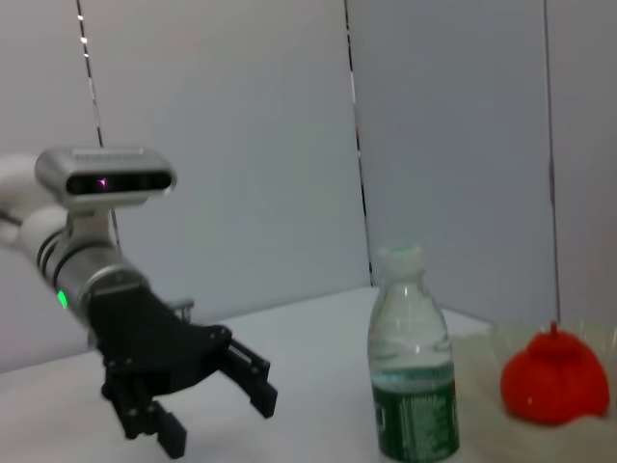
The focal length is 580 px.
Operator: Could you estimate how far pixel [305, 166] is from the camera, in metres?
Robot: Pixel [305, 166] is at a depth of 0.951 metres.
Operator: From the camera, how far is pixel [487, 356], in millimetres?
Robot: From where the picture was taken, pixel [487, 356] is about 568 millimetres away.
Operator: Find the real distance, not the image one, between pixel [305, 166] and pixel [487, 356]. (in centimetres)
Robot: Straight-line distance, pixel [305, 166] to pixel [487, 356]: 48.2 centimetres.
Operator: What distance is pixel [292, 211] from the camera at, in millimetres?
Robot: Along the camera's viewing axis, pixel [292, 211] is 951 millimetres out.
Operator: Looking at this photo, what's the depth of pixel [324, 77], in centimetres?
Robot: The range from the camera to pixel [324, 77] is 94.5 centimetres.
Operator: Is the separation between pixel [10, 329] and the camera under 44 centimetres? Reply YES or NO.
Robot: NO.
